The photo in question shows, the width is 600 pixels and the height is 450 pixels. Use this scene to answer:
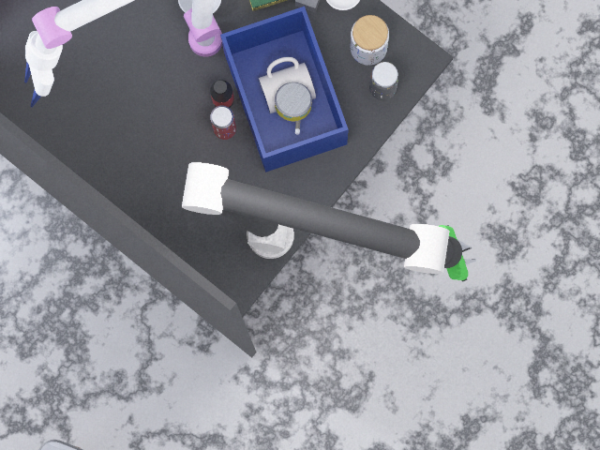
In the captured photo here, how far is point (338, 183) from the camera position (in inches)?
165.56

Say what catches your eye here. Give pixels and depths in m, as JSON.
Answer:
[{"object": "bottle", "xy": [222, 94], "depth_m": 4.124}, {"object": "jar", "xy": [369, 39], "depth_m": 4.110}]

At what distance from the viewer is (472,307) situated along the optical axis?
196.97 inches

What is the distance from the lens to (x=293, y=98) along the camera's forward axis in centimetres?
410.1

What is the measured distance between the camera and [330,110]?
422.9 cm

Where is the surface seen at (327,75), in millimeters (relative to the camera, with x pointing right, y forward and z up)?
(62, 4071, 335)

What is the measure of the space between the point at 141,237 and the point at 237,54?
0.63 meters

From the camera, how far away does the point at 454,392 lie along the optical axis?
496.8 centimetres

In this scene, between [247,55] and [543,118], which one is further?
[543,118]

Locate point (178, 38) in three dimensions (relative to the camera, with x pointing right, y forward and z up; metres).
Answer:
(-0.285, 4.263, 0.436)

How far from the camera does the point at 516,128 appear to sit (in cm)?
507.9

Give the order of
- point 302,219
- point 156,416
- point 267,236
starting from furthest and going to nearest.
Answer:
1. point 156,416
2. point 267,236
3. point 302,219

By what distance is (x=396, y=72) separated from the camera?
13.467ft

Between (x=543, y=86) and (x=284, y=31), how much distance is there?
1.14 m

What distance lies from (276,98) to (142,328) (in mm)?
1133

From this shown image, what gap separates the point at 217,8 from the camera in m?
4.25

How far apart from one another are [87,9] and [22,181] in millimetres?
1450

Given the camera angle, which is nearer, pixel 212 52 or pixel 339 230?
pixel 339 230
